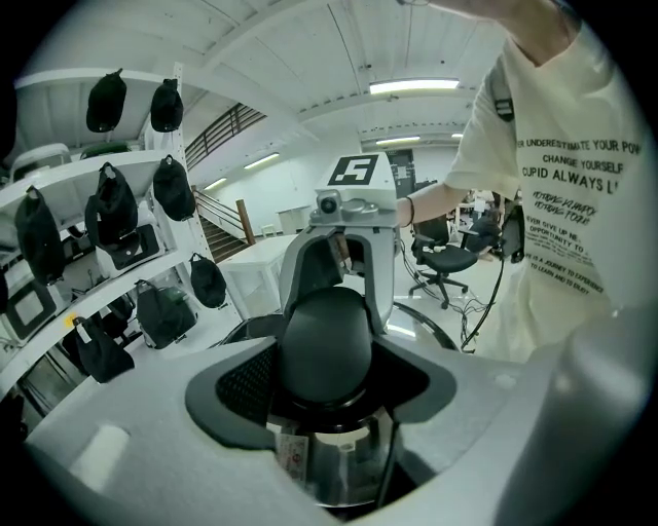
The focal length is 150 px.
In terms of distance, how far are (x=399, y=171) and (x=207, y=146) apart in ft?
19.72

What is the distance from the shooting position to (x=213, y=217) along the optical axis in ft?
13.39

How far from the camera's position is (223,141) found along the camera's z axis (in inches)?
114.66

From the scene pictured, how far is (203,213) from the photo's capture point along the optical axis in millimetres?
4126

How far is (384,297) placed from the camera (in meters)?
0.11

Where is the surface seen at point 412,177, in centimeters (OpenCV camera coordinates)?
(303.0, -287.0, 451.0)

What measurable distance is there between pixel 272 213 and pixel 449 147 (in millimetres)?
6259

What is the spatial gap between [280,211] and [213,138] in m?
2.88

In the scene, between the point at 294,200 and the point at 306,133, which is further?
the point at 294,200

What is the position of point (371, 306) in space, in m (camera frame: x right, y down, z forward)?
(0.033, 0.032, 0.104)

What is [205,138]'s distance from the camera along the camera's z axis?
9.953 feet

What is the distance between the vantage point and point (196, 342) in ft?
1.90

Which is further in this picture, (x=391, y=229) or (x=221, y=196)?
(x=221, y=196)

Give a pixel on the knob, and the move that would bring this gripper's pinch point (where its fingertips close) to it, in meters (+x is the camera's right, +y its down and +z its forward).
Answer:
(327, 344), offset (-0.006, 0.000, -0.017)

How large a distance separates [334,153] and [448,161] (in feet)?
12.87

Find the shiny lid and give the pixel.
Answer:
(339, 467)

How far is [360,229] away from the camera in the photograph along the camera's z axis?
154mm

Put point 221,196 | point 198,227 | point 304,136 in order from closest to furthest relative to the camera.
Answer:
point 198,227 → point 304,136 → point 221,196

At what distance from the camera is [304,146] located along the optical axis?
11.930ft
